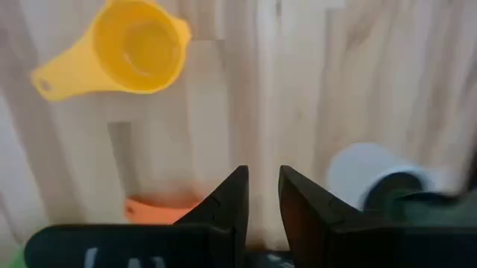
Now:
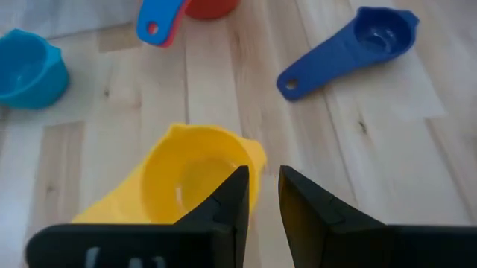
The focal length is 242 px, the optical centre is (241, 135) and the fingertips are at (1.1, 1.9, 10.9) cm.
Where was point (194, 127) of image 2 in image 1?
[130, 0]
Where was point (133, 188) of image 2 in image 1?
[87, 55]
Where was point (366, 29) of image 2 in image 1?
out of view
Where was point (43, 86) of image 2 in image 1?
out of view
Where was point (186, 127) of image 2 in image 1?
[123, 0]
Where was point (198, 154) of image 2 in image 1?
[136, 20]
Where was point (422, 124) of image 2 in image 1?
[323, 14]
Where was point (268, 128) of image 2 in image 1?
out of view
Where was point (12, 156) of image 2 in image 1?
out of view
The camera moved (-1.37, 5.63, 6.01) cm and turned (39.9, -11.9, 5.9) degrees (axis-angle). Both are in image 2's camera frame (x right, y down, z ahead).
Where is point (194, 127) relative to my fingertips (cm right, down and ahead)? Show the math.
In image 1: (130, 0)
Lens distortion: small
With the camera's turn undone = (130, 0) rotated by (-39.9, 11.9, -5.9) degrees = (192, 191)
Parallax in y = 191 - 127 = 64 px
Pixels from centre = 191 - 135 = 56 px
Depth = (focal length * move down - pixels from centre * move ahead) / parallax = (242 * 5.63 - 56 * 6.01) / 64 = (1362.46 - 336.56) / 64 = 1025.9 / 64 = 16.0 cm
Right of the camera = (x - centre x) * depth / focal length = (194 - 241) * 16.0 / 242 = -3.1 cm
Down from the camera = (y - centre y) * depth / focal length = (127 - 135) * 16.0 / 242 = -0.5 cm
From the fingertips = (right, down, depth) - fingertips = (-3.1, -0.5, 16.0) - (1.1, 1.9, 10.9) = (-4.2, -2.4, 5.1) cm
Would the fingertips close on that exact spot? no
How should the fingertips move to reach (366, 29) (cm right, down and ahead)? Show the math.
In image 1: out of view, so can't triangulate
Depth by eye ≈ 22.2 cm
Right of the camera ≈ 11.6 cm
Down from the camera ≈ -9.9 cm
From the fingertips = (right, down, depth) - fingertips = (11.6, -9.9, 22.2) - (1.1, 1.9, 10.9) = (10.5, -11.8, 11.3) cm
Would the fingertips close on that exact spot? no
